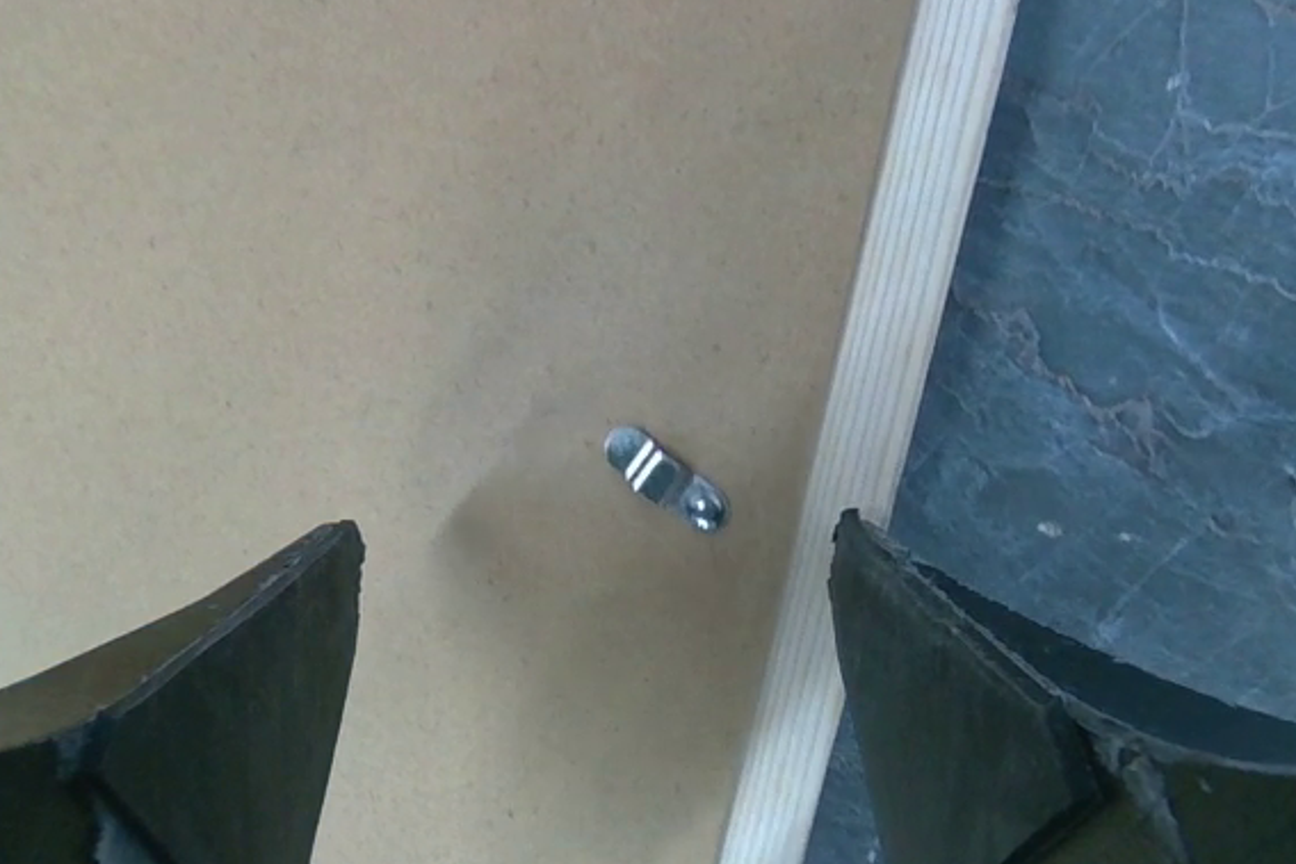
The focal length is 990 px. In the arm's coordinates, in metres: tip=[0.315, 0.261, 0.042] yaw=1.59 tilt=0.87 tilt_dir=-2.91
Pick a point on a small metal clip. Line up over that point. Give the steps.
Small metal clip: at (660, 475)
Going straight down, the gripper lands at: (630, 520)
Gap right in the picture ≈ 0.005 m
Gap up in the picture ≈ 0.009 m
Picture right, in the arm's axes = (cos(yaw), sin(yaw)) = (cos(1.59), sin(1.59)) = (-0.019, 1.000)
Picture up, in the arm's axes = (-sin(yaw), cos(yaw)) = (-1.000, -0.019)
Move = gap right * picture right + gap up * picture up = 0.005 * (-0.019, 1.000) + 0.009 * (-1.000, -0.019) = (-0.009, 0.005) m
Goal = tip + move = (0.315, 0.261) + (-0.009, 0.005) = (0.306, 0.266) m
Distance to move = sqrt((-0.009)^2 + 0.005^2) = 0.010 m
Lined up before the move (within 0.02 m)? 0.010 < 0.02, so yes
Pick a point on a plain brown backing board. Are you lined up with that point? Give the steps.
Plain brown backing board: at (208, 206)
Going straight down, the gripper lands at: (630, 520)
Gap right in the picture ≈ -0.085 m
Gap up in the picture ≈ 0.060 m
Picture right, in the arm's axes = (cos(yaw), sin(yaw)) = (cos(1.59), sin(1.59)) = (-0.019, 1.000)
Picture up, in the arm's axes = (-sin(yaw), cos(yaw)) = (-1.000, -0.019)
Move = gap right * picture right + gap up * picture up = -0.085 * (-0.019, 1.000) + 0.060 * (-1.000, -0.019) = (-0.058, -0.086) m
Goal = tip + move = (0.315, 0.261) + (-0.058, -0.086) = (0.257, 0.175) m
Distance to move = sqrt((-0.058)^2 + (-0.086)^2) = 0.104 m
Lined up (within 0.02 m)? 0.104 >= 0.02, so no
